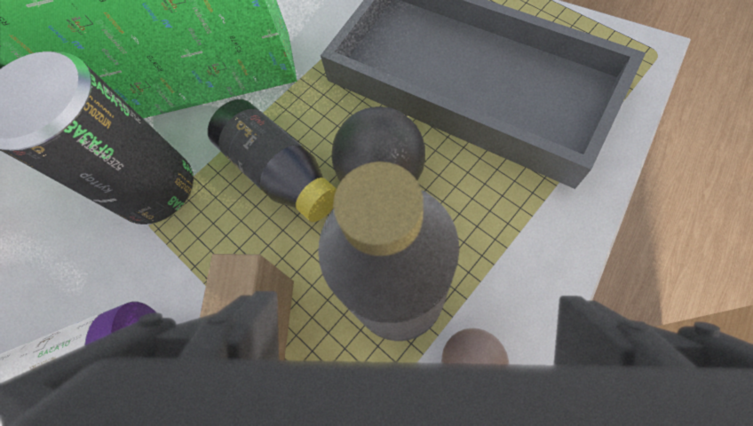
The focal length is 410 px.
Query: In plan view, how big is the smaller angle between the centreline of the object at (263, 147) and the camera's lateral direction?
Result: Approx. 44°
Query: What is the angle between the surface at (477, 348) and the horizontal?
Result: Approx. 20°
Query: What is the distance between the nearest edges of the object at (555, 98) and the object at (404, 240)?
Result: Approx. 4.0 inches
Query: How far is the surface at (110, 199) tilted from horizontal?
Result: Approx. 90°
